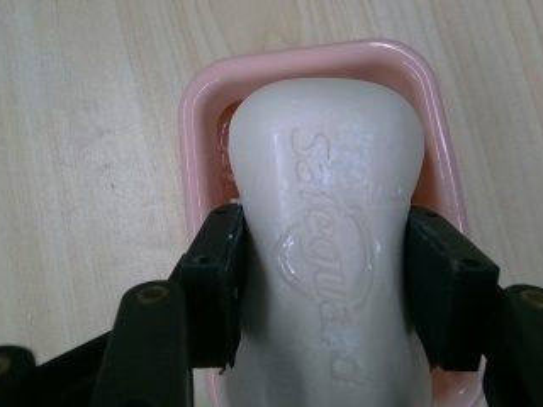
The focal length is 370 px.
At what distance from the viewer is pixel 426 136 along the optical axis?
0.112m

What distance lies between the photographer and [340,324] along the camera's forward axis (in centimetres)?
6.5

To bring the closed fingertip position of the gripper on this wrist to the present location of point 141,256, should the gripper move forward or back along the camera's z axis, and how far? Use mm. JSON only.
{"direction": "forward", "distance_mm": 33}

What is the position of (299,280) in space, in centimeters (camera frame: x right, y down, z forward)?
(0.5, 1.4, 6.7)

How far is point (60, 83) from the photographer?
0.155 m

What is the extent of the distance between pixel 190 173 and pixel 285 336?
63 mm

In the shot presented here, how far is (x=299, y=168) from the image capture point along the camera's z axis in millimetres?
71

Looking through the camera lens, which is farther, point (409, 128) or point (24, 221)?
point (24, 221)

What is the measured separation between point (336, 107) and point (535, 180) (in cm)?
11.1

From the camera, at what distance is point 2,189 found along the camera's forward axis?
151mm

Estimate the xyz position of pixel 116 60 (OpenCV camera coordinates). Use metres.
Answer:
(-0.064, -0.059, 0.154)

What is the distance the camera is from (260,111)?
0.255ft

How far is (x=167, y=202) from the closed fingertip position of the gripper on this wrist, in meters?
0.064

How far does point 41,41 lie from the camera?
157 mm

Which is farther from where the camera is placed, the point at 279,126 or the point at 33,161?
the point at 33,161

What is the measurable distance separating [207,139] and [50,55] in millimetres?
94

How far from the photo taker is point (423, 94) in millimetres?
111

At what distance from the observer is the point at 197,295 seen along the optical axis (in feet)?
0.212

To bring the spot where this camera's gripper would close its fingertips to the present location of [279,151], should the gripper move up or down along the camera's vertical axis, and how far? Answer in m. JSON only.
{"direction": "up", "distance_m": 0.019}

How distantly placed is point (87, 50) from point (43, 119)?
0.034 meters

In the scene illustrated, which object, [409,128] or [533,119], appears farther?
[533,119]

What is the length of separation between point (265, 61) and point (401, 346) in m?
0.088

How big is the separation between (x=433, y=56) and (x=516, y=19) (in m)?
0.038

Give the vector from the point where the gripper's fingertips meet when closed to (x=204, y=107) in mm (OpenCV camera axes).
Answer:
(-33, -38, 2)

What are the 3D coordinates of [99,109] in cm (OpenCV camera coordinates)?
(-7.0, -3.8, 15.2)
